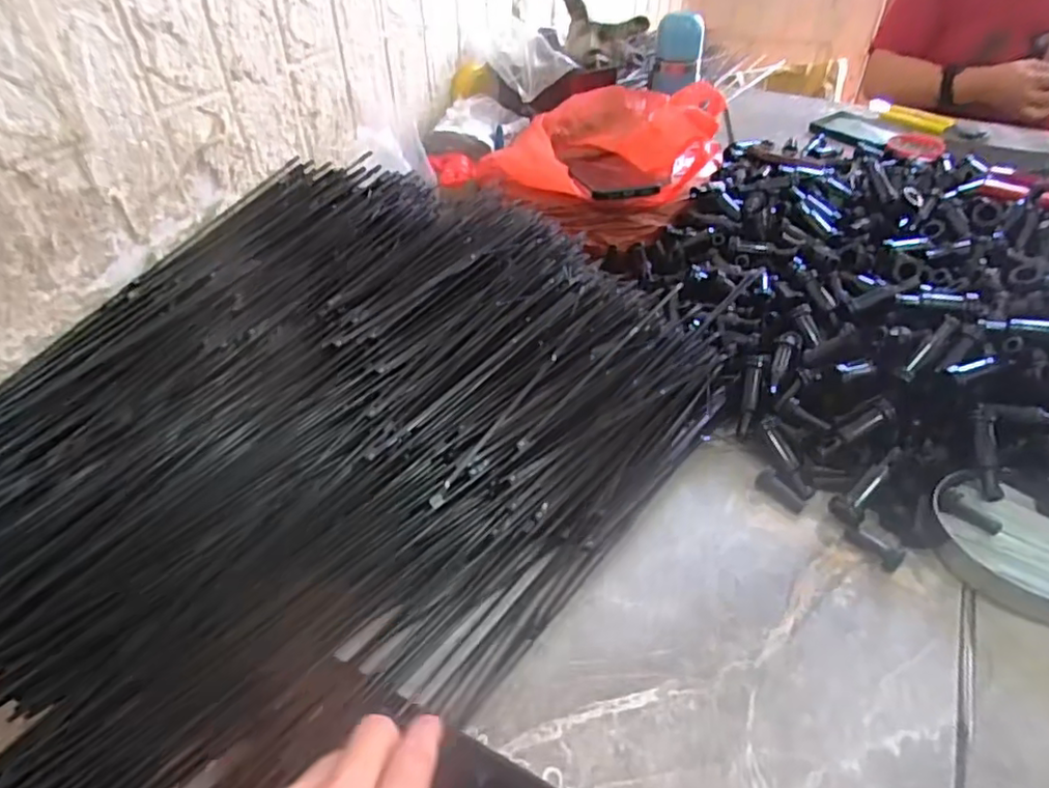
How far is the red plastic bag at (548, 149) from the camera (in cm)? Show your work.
Edge pixels: (464, 196), (715, 87)
Actual size: about 34.4 cm
Size in the image = sqrt((715 - 464)^2 + (196 - 87)^2) = 274 px
Focal length: about 640 px
Distance = focal length * actual size / size in the image = 640 * 34.4 / 274 = 80.4 cm
